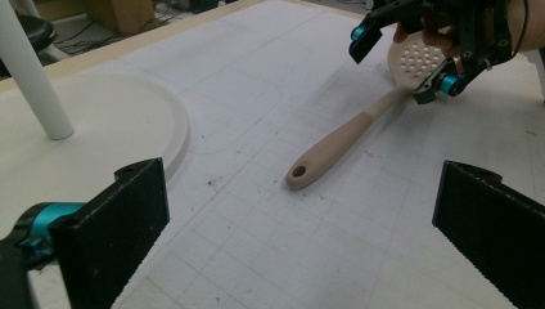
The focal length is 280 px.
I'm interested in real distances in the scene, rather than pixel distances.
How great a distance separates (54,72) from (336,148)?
1.132 feet

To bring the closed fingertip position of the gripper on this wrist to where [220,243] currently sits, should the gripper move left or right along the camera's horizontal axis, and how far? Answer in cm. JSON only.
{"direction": "left", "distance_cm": 4.5}

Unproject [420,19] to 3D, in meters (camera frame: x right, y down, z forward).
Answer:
(0.153, -0.139, 0.285)

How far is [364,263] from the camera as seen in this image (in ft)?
0.601

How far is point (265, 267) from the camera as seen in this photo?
17.7 centimetres

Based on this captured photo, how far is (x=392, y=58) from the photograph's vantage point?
1.185 ft

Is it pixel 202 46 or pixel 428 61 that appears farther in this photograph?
pixel 202 46

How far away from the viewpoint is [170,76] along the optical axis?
13.44 inches

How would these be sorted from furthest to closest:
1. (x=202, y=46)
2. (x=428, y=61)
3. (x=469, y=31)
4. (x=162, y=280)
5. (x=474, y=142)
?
1. (x=202, y=46)
2. (x=428, y=61)
3. (x=474, y=142)
4. (x=469, y=31)
5. (x=162, y=280)

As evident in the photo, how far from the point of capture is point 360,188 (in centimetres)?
23.0

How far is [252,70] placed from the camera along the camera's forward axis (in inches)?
14.50

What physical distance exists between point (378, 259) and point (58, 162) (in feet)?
0.811

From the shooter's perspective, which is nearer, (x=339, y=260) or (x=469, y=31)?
(x=339, y=260)

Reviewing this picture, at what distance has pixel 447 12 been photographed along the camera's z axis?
0.794 feet

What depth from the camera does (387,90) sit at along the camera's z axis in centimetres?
35.3

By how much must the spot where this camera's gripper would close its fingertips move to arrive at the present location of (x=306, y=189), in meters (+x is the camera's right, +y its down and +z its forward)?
(0.018, 0.021, 0.112)

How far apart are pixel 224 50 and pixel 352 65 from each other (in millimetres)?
187

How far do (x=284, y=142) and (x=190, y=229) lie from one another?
119 millimetres

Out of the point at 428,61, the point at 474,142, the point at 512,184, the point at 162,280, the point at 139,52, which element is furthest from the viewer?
the point at 139,52

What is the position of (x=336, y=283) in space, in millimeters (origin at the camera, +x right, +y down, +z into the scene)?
(39, 80, 172)

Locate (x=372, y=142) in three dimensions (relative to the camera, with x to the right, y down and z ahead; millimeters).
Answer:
(98, -12, 275)

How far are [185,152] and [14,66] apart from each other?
12.9 cm

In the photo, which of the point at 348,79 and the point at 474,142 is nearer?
the point at 474,142

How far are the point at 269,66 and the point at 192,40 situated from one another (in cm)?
13.7

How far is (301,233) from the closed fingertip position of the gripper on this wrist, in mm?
97

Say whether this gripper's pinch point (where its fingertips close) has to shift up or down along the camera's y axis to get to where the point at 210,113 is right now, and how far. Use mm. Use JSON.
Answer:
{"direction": "up", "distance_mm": 50}

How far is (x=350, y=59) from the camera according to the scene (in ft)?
1.358
